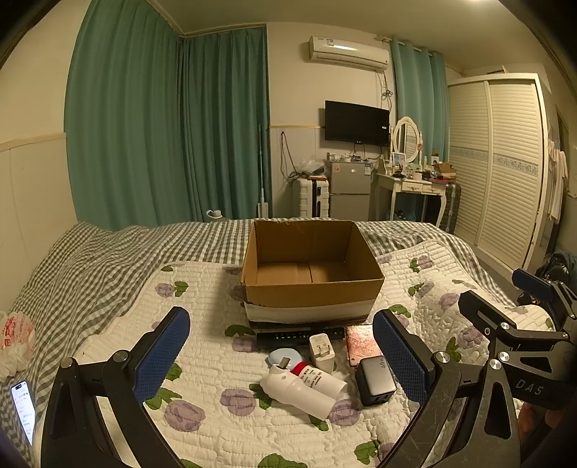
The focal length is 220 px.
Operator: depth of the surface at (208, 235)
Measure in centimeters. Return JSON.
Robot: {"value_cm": 61.8}
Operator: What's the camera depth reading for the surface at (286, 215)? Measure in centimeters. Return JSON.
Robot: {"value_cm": 240.8}
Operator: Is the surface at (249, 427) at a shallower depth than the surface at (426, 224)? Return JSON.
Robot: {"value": true}
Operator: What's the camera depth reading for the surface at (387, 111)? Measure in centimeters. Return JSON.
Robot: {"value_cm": 186.4}
